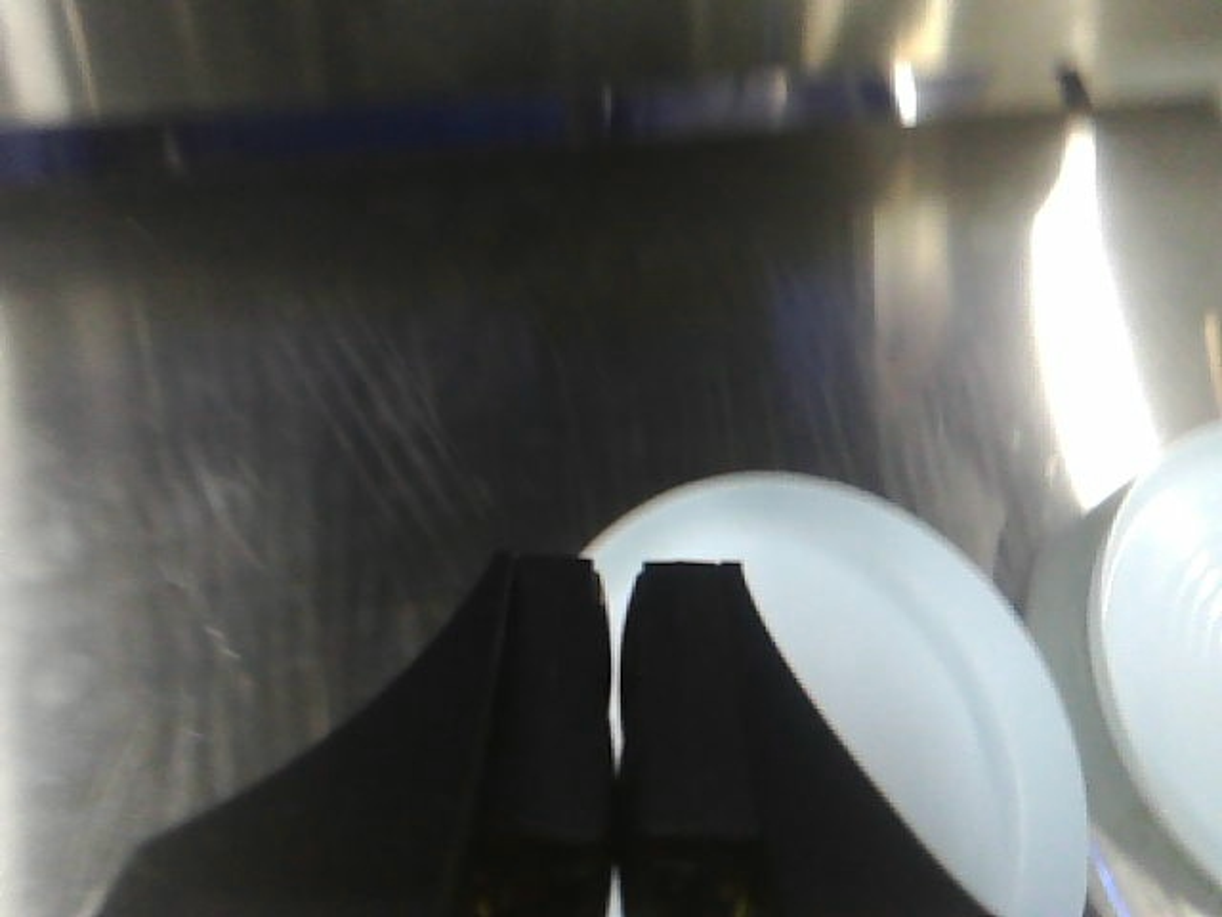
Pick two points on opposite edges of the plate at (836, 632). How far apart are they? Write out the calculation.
Real size ≈ 16.6 cm
Edge pixels: (649, 500), (1083, 806)
Size in pixels = √((1083 − 649)² + (806 − 500)²) = 531 px
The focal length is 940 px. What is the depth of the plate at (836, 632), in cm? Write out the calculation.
Depth = focal length × real size ÷ size in pixels = 940 × 16.6 ÷ 531 = 29.4 cm
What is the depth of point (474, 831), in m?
0.069
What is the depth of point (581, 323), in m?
0.343
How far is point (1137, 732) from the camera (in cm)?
32.1
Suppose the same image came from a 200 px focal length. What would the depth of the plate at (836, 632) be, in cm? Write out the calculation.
Depth = focal length × real size ÷ size in pixels = 200 × 16.6 ÷ 531 = 6.3 cm
